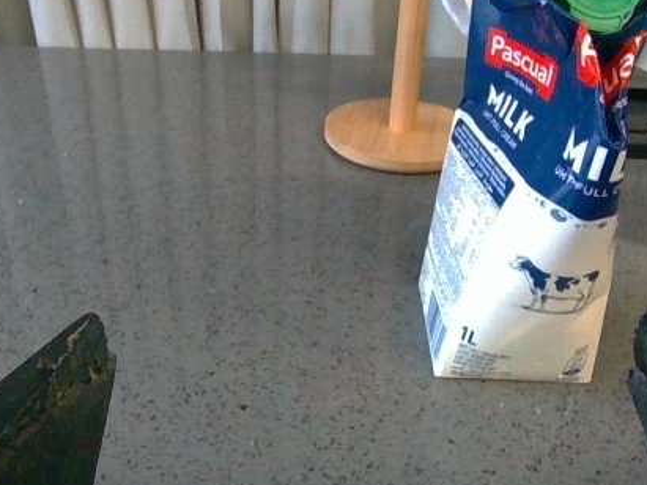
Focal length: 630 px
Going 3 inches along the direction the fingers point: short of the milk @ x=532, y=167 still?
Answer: yes
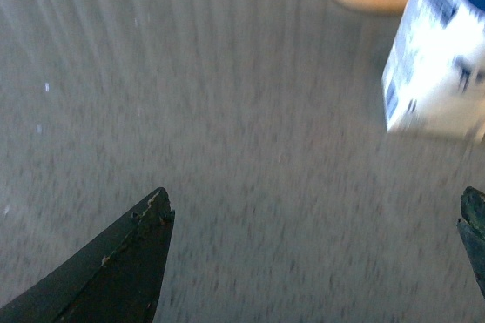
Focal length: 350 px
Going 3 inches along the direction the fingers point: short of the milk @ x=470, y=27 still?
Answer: yes
